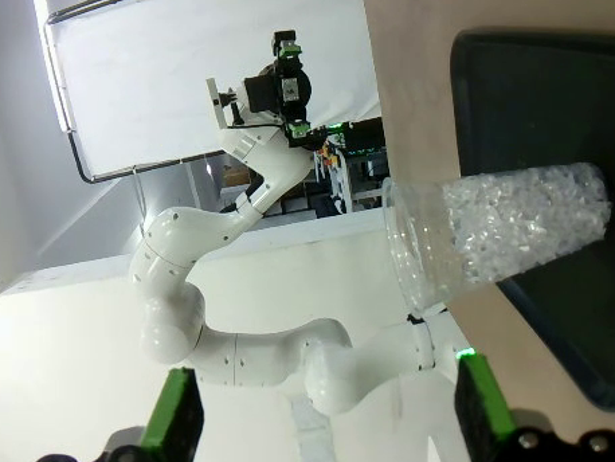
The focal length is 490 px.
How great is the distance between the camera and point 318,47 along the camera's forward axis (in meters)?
2.189

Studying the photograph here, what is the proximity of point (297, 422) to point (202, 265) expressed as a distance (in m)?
1.025

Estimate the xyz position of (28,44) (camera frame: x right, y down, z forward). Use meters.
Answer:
(-1.851, -1.237, 2.647)

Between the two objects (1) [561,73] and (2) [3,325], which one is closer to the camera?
(1) [561,73]

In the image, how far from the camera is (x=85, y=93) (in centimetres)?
224.1

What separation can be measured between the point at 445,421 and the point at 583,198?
7.989ft

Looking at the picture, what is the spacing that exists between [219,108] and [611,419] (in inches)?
24.27

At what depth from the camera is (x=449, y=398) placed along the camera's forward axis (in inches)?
92.00

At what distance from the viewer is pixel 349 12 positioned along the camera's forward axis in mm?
2146

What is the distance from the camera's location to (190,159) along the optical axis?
93.30 inches

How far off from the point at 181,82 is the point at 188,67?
8.1 centimetres

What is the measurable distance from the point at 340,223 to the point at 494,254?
1.724m

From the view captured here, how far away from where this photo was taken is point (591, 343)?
33.2cm

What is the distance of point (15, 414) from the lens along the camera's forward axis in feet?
7.059

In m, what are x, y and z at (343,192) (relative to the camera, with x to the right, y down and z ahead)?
(0.214, -0.229, 2.861)

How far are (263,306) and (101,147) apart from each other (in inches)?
48.65

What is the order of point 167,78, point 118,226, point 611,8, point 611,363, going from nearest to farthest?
point 611,8 < point 611,363 < point 167,78 < point 118,226

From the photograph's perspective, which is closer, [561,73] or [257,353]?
[561,73]

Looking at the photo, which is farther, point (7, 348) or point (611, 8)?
point (7, 348)

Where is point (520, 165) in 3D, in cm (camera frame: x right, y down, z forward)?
(19.8, -6.0, 41.3)

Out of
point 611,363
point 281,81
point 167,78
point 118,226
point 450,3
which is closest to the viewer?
point 611,363

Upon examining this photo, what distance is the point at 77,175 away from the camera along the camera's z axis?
123.90 inches

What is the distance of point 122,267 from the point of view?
2.038m
